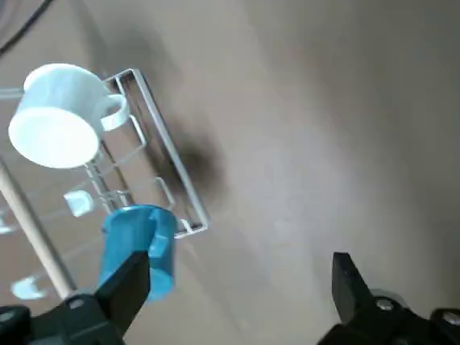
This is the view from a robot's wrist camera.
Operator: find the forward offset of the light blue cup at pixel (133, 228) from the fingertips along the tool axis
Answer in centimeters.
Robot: Something like 12.7 cm.
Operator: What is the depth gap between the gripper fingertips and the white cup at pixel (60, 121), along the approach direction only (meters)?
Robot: 0.106 m along the approach axis.
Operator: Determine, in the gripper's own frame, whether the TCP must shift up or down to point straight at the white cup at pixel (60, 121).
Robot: The gripper should go up.
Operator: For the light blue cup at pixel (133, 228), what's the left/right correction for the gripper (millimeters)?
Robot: It comes to 111 mm left.
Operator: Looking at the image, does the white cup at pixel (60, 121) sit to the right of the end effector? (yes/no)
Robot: No.
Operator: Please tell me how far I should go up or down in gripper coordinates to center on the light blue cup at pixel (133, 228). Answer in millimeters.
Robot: Move the gripper 33 mm down.
